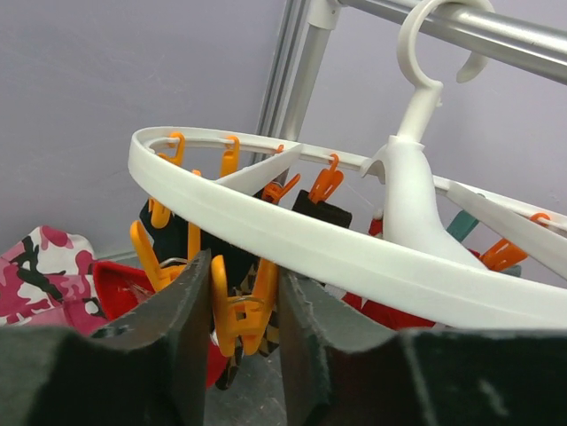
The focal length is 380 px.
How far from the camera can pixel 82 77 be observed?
0.57m

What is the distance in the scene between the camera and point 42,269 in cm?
61.3

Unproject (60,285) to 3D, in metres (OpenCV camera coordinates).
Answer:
(-0.367, 0.119, 0.597)

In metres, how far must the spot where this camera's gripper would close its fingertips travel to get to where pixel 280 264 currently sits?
0.04

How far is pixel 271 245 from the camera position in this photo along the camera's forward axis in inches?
4.49

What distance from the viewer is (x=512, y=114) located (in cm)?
47.3

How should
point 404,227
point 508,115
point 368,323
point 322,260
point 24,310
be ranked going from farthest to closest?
point 24,310 → point 508,115 → point 404,227 → point 322,260 → point 368,323

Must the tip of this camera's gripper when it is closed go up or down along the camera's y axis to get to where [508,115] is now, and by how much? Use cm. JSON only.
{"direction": "up", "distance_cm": 13.2}

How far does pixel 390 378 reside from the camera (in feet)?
0.12

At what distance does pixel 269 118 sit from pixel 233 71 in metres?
0.13

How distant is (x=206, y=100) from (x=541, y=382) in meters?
0.74

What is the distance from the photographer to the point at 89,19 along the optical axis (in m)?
0.53

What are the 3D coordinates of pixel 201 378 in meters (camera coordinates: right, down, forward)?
(-0.021, 0.042, 0.095)

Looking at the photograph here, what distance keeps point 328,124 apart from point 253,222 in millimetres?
626

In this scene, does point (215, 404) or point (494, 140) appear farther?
point (215, 404)

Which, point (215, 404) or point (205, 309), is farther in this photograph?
point (215, 404)

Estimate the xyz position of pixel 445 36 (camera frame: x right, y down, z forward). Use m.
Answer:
(0.091, -0.099, 0.224)

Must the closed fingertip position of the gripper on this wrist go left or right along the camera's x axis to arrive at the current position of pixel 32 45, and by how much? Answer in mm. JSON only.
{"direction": "left", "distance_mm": 339}

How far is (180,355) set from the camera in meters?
0.07

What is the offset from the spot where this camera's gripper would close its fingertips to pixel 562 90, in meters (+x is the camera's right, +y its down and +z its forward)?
(0.311, -0.147, 0.286)

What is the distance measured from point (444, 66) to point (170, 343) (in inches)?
22.03

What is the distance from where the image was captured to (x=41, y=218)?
661 mm

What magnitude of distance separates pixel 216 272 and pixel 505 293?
0.271ft

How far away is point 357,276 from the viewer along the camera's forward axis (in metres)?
0.11

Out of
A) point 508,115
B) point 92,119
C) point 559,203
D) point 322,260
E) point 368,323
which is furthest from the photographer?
point 92,119

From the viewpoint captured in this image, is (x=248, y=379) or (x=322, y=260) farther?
(x=248, y=379)

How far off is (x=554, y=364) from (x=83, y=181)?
746 mm
